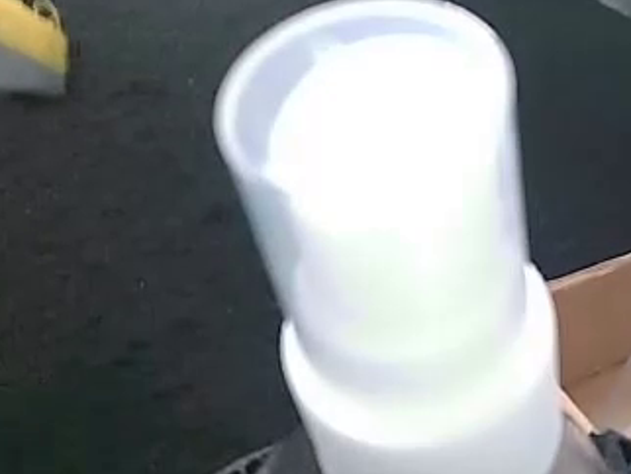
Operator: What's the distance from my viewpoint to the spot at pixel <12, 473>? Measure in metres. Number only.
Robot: 0.228
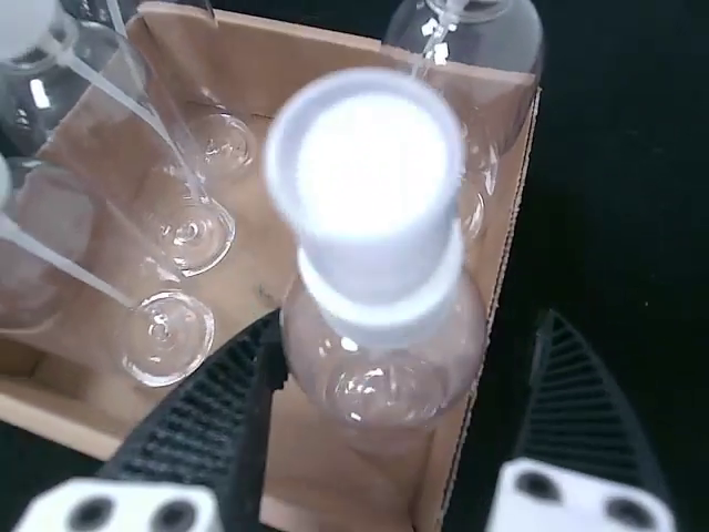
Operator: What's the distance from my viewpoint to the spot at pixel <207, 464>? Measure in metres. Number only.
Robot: 0.085
